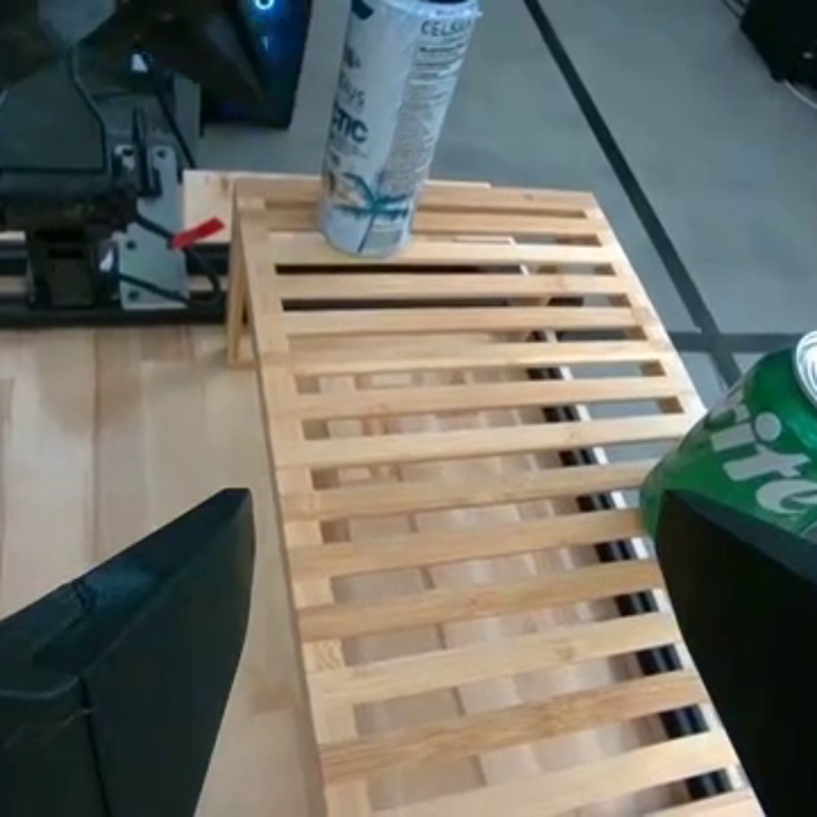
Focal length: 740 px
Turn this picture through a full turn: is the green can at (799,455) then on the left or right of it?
right

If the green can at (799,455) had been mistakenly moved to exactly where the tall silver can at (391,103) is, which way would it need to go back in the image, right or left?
right

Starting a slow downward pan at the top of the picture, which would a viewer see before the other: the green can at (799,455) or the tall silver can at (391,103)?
the tall silver can

